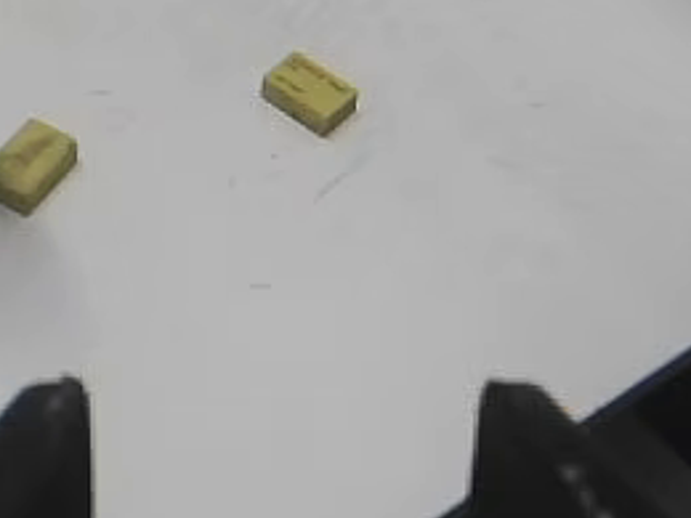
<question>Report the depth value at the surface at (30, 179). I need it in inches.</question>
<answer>17.4 in</answer>
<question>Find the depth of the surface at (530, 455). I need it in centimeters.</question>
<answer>10.4 cm</answer>
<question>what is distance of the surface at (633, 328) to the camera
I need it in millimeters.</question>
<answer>460 mm</answer>
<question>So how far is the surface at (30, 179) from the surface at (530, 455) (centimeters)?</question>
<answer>36.1 cm</answer>
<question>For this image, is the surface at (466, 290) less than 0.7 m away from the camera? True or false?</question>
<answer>true</answer>
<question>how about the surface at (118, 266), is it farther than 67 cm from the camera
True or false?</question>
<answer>false</answer>
